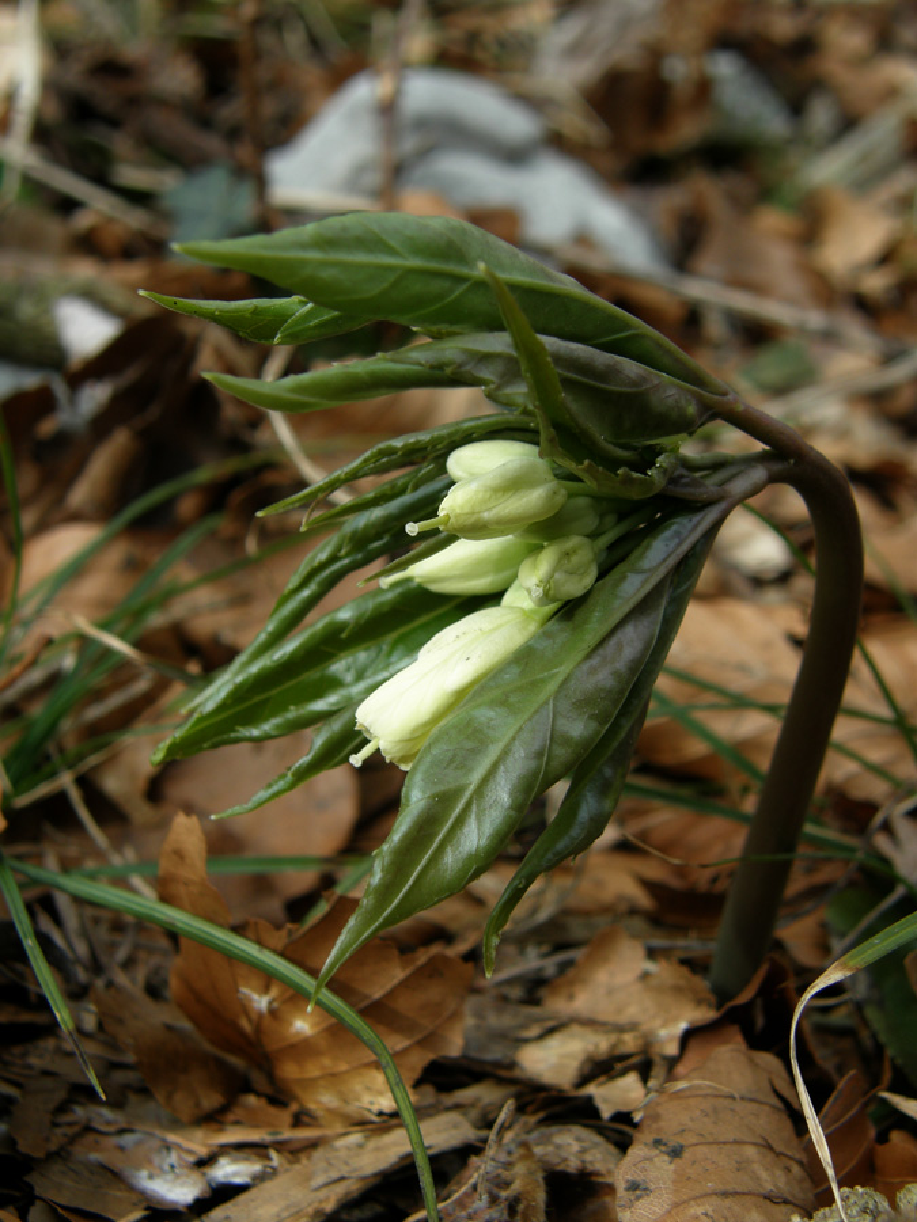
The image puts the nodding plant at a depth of 8 inches.
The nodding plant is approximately 4 inches in width.
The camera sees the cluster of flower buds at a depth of 8 inches.
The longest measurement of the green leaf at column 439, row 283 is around 3 inches.
